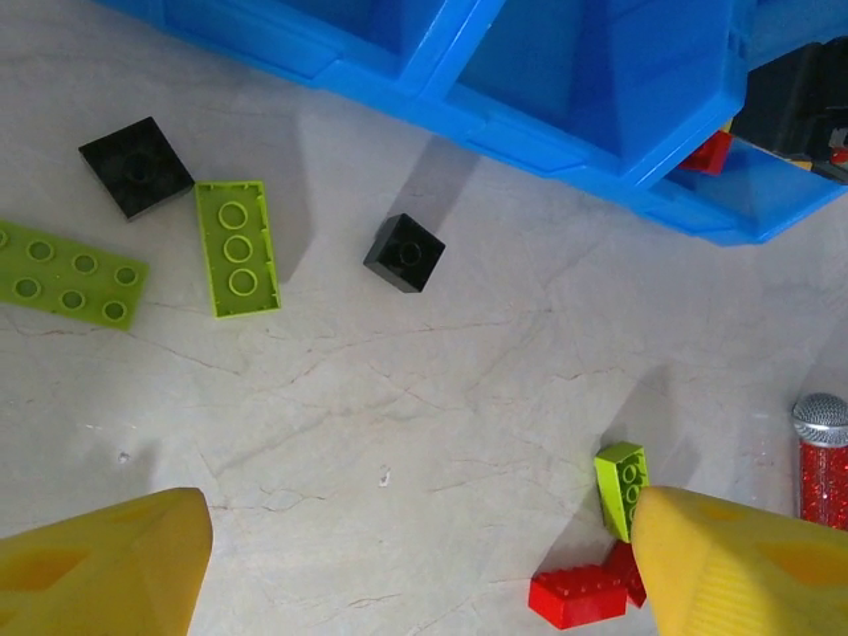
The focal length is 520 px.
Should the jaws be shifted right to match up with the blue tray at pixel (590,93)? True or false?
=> True
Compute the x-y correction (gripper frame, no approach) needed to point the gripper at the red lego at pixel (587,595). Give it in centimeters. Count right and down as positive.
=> (11.5, 24.7)
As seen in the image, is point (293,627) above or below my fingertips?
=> Below
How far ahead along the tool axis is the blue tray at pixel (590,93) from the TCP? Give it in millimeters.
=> 306
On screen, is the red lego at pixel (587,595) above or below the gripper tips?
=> Below
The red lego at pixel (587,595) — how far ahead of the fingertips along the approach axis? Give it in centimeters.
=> 16.2
